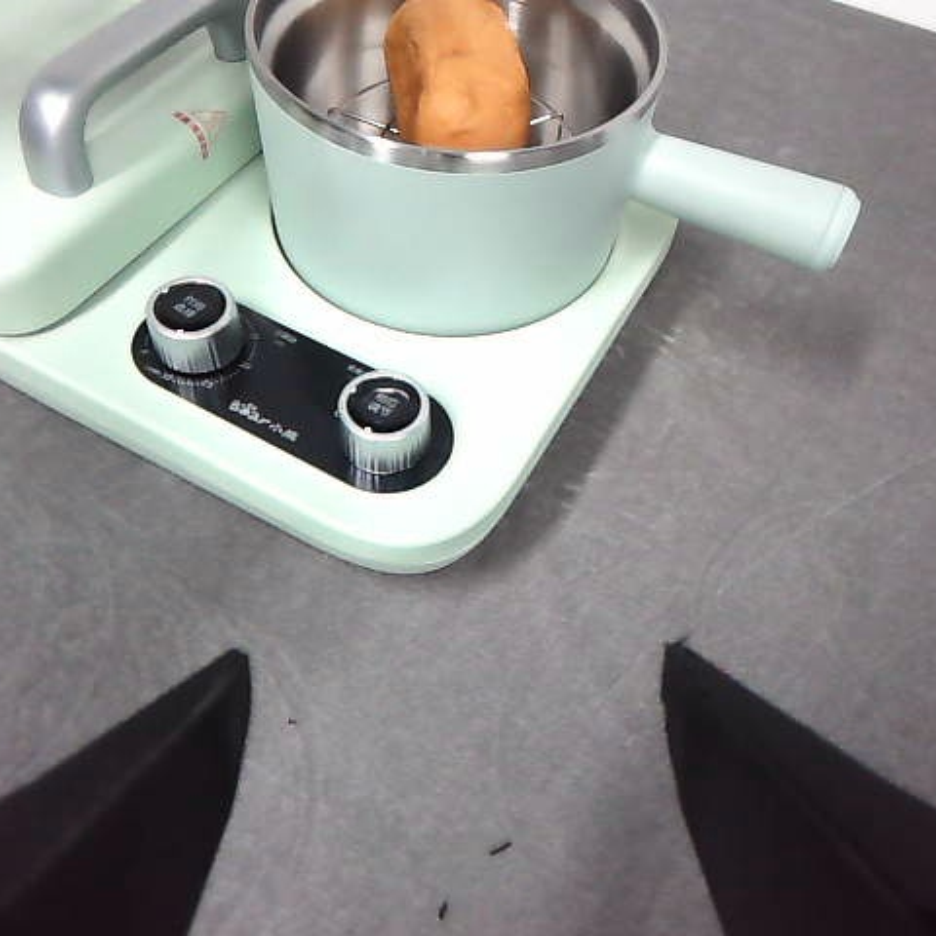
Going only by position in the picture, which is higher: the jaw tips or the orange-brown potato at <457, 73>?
The orange-brown potato at <457, 73>
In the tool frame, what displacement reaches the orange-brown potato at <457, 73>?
0.1 cm right, then 8.9 cm up, then 24.9 cm forward
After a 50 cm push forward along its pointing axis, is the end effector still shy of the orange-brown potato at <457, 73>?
No
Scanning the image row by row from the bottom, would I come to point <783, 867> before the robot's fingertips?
Yes
